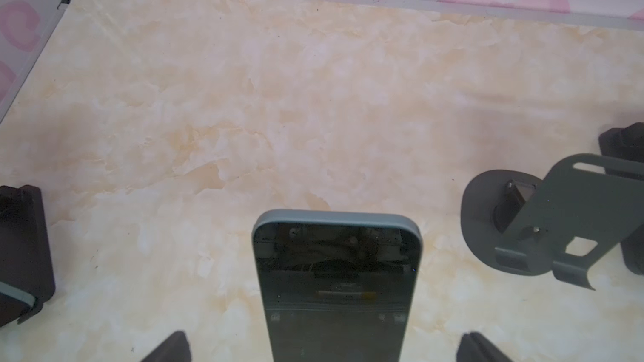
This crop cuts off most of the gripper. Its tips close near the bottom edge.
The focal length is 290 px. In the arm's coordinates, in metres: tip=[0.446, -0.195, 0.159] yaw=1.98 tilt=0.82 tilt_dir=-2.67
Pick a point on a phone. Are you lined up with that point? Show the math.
Phone: pixel (338, 263)
Spot straight below the gripper: (328, 333)
Gap right in the picture ≈ 0.006 m
Gap up in the picture ≈ 0.028 m
Picture right, in the arm's axes = (cos(yaw), sin(yaw)) = (cos(1.98), sin(1.98)) = (-0.398, 0.917)
Picture up, in the arm's axes = (-sin(yaw), cos(yaw)) = (-0.917, -0.398)
Move = gap right × picture right + gap up × picture up = 0.006 × (-0.398, 0.917) + 0.028 × (-0.917, -0.398) = (-0.028, -0.006) m
New position = tip + move = (0.446, -0.195) + (-0.028, -0.006) = (0.418, -0.201) m
Distance to move = √((-0.028)² + (-0.006)²) = 0.029 m
Lined up (within 0.02 m)? 0.029 ≥ 0.02, so no
